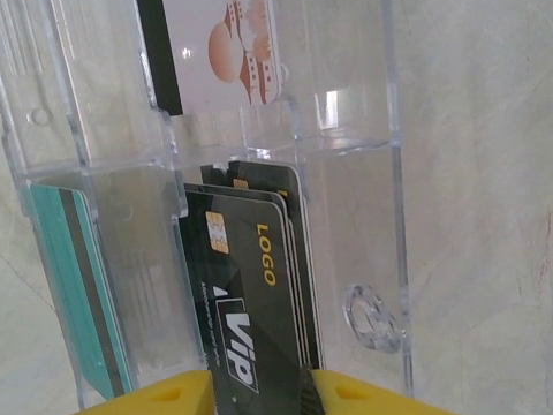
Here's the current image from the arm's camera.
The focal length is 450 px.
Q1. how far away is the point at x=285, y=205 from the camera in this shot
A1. 9.7 cm

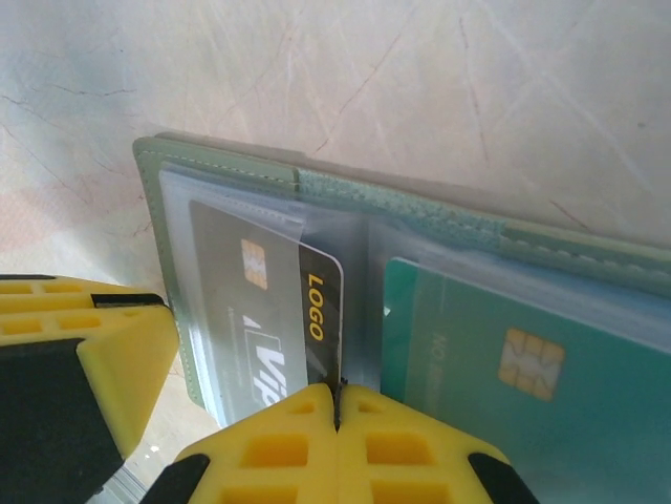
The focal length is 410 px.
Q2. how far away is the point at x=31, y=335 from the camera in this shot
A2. 9.5 cm

